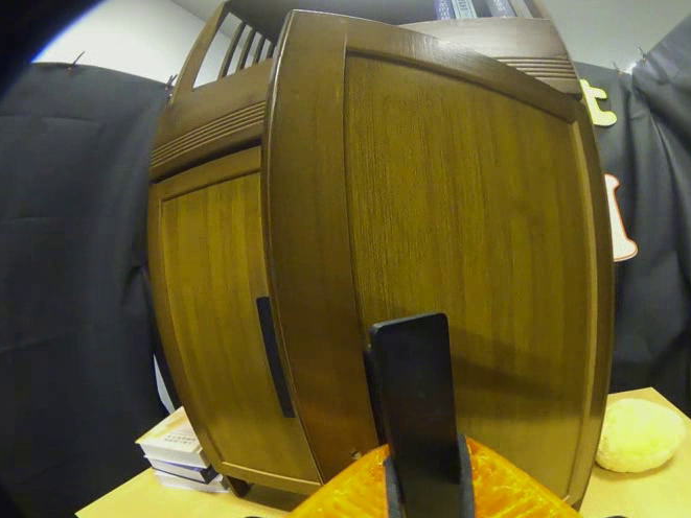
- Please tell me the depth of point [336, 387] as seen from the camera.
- 14.3 cm.
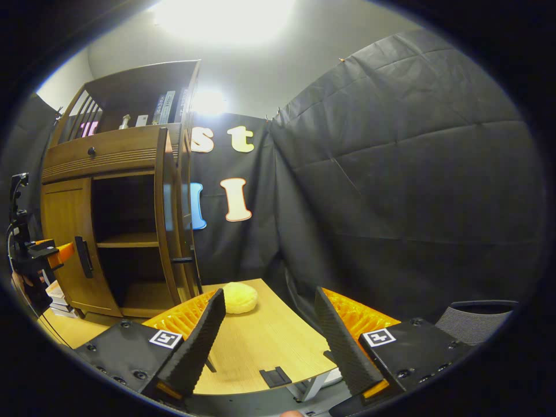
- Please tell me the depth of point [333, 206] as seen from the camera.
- 77.0 cm.
